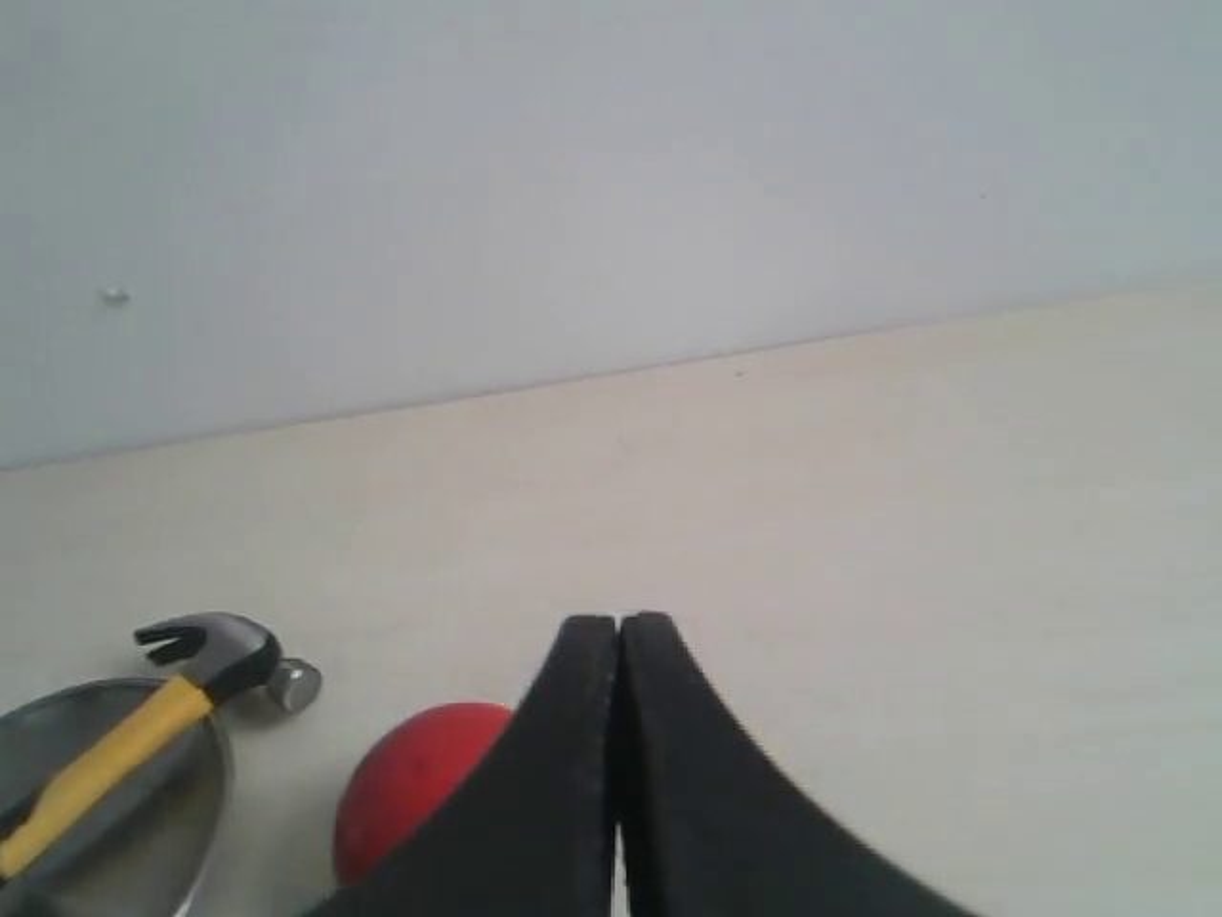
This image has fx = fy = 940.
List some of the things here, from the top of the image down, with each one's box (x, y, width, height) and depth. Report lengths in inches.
- hammer with yellow handle: [0, 613, 321, 273]; 18.3 in
- gray metal pan: [0, 678, 231, 239]; 16.7 in
- red ball: [332, 703, 180, 182]; 13.1 in

